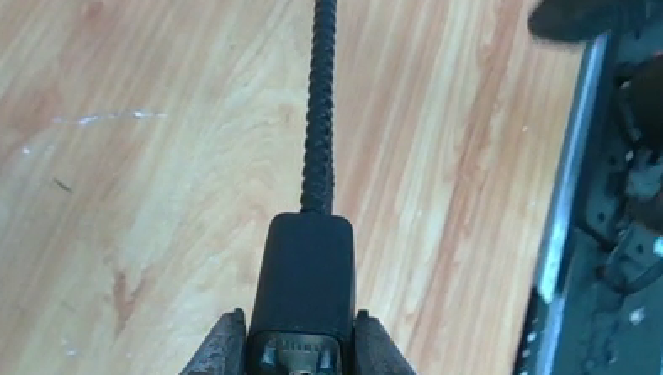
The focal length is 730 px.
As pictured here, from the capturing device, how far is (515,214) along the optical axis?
15.81 inches

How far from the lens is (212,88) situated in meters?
0.31

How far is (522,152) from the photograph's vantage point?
0.42 metres

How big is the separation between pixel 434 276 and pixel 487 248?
0.137ft

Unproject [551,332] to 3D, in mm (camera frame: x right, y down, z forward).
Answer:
(121, 80, 401)

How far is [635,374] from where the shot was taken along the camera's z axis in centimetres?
43.1

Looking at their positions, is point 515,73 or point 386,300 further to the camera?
point 515,73

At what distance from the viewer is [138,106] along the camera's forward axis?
28.4cm

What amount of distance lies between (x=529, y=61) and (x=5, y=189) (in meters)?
0.30

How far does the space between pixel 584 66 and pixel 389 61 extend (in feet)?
0.54

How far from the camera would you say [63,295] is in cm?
25.2

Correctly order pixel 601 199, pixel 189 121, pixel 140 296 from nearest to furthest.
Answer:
pixel 140 296 < pixel 189 121 < pixel 601 199

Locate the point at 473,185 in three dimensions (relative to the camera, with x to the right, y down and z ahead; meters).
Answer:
(0.074, 0.000, 0.387)

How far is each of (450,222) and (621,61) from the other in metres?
0.19

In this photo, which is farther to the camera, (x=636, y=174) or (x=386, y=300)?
(x=636, y=174)

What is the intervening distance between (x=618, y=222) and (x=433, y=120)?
14.7 cm

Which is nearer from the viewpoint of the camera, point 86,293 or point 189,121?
point 86,293

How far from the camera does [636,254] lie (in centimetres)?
44.5

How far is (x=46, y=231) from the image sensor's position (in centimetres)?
25.3

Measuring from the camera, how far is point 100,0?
285mm

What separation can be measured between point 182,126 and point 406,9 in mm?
149

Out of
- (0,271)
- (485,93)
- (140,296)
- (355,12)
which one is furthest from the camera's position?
(485,93)

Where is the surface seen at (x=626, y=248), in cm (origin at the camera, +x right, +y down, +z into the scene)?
(17.7, 3.7, 43.9)
